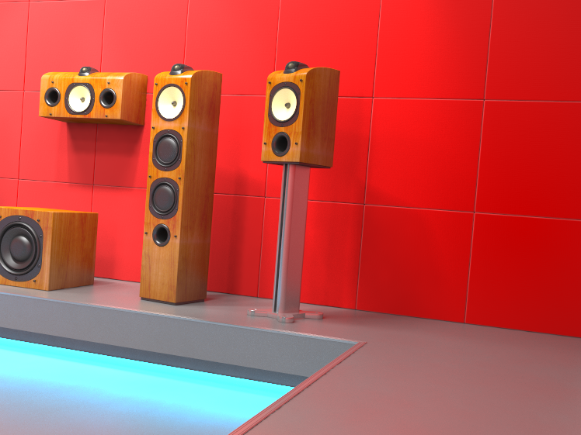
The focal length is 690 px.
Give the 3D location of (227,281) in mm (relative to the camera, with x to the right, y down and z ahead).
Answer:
(-320, 322, 3464)

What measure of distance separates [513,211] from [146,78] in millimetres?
1953

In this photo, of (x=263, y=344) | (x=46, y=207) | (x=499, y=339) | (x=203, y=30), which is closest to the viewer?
(x=263, y=344)

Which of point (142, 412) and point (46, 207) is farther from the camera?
point (46, 207)

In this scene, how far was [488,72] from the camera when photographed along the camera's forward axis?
3068 millimetres

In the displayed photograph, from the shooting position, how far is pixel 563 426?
1.61 m

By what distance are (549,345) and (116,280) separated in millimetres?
2172

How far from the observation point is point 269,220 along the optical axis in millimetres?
3394

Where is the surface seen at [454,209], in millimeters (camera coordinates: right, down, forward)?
(737, -34, 3109)

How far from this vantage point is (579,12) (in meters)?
2.95

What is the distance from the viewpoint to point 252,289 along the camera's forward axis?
11.2ft

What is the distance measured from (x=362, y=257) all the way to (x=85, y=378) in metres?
1.36

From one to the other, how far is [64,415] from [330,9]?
218 centimetres

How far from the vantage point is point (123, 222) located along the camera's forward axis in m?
3.66

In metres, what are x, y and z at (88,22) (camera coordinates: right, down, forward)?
(-1.10, -1.06, 3.74)

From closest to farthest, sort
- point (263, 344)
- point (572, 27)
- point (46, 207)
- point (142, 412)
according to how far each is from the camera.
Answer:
point (142, 412) → point (263, 344) → point (572, 27) → point (46, 207)

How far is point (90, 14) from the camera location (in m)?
3.74

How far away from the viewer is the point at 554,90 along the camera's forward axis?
9.78 ft

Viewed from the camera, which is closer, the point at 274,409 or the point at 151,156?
the point at 274,409

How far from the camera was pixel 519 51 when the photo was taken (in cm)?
303

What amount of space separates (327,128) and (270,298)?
3.17 feet

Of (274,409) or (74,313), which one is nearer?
(274,409)

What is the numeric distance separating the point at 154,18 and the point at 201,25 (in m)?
0.28
